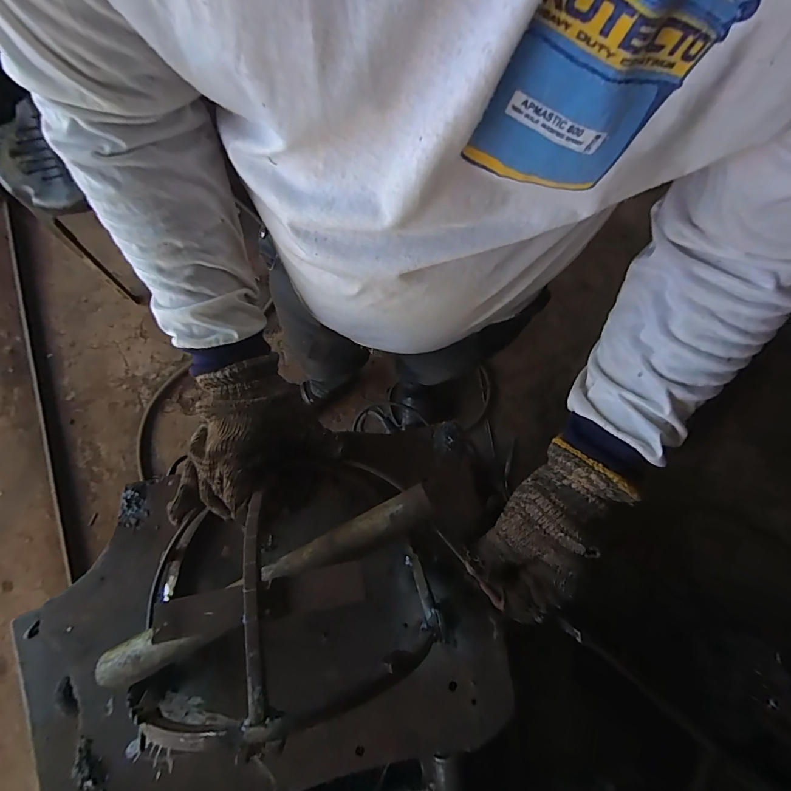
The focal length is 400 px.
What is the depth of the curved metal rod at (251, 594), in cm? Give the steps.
Edges: (252, 495), (255, 725)
Real span ~ 16.2 cm
Apparent span = sqrt((255 - 252)**2 + (725 - 495)**2) = 230 px
Depth = focal length * real span / apparent span = 400 * 16.2 / 230 = 28.2 cm
